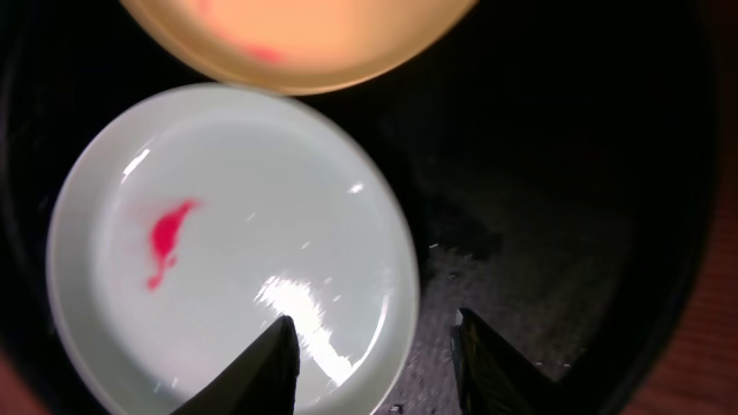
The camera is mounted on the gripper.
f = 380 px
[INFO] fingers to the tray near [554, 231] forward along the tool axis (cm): 8
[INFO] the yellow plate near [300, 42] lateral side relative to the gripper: left
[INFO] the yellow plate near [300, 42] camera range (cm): 17
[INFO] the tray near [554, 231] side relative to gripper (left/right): right
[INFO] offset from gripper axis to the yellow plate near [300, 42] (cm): 3 to the left / 7 up
